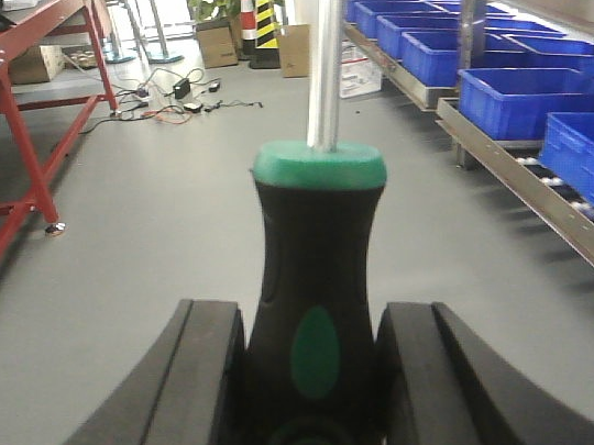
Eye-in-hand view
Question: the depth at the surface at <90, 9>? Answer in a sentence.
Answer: The image puts the surface at <90, 9> at a depth of 3.18 meters.

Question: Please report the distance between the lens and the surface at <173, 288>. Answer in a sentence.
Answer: The distance between the camera and the surface at <173, 288> comes out to 1.91 meters.

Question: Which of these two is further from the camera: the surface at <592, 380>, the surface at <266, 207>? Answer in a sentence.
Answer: Between the surface at <266, 207> and the surface at <592, 380>, the one that lies farther from the camera is the surface at <592, 380>.

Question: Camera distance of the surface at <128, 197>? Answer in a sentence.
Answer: In camera coordinates, the surface at <128, 197> has a depth of 2.52 meters.

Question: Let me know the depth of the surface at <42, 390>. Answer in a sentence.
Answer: Relative to the camera, the surface at <42, 390> sits at a depth of 1.58 meters.

